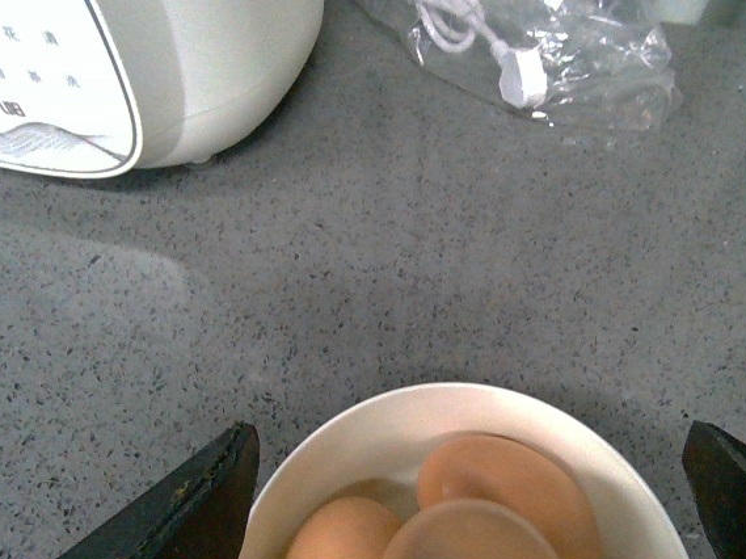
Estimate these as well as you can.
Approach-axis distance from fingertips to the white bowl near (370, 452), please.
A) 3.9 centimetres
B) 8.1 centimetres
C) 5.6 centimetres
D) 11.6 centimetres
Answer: A
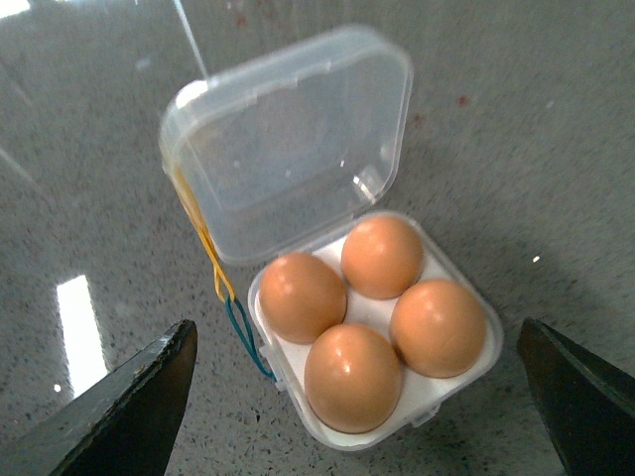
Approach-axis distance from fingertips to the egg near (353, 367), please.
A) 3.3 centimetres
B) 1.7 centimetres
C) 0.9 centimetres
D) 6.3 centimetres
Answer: A
